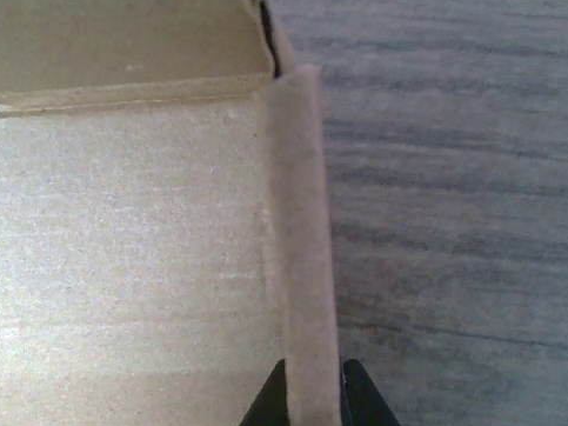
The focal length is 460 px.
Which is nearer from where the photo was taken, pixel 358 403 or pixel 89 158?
pixel 358 403

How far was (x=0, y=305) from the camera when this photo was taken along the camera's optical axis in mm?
119

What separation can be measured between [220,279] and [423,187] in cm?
5.4

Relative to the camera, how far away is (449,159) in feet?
0.359

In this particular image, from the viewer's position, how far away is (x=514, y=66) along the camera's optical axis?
10.9cm

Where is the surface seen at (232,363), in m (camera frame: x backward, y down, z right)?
(-0.112, 0.037, -0.012)

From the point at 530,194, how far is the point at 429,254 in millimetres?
28

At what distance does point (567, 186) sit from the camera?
0.346ft

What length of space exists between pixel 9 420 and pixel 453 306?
0.115 m

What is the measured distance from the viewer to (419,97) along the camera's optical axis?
112 mm

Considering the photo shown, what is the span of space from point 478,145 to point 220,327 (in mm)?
77

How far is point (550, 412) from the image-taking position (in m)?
0.102

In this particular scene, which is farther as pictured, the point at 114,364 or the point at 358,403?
the point at 114,364

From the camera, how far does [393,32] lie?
114 mm

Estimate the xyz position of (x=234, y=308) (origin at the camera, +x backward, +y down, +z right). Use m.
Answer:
(-0.111, 0.023, -0.012)

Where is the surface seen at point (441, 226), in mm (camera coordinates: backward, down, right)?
(-109, 3, 38)

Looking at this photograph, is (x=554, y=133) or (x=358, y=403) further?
(x=554, y=133)

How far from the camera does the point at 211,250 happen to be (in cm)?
11.2

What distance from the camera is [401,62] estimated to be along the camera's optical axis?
11.3 cm
